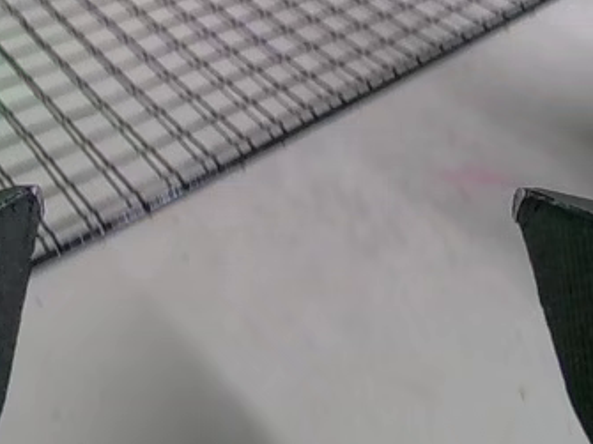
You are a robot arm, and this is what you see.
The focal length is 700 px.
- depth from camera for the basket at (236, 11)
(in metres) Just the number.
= 0.247
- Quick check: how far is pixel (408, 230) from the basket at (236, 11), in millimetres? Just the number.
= 110
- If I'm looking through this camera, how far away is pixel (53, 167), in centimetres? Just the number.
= 18.6
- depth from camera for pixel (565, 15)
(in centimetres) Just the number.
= 27.5
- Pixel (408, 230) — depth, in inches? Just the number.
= 7.4
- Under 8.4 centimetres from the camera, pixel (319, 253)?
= No
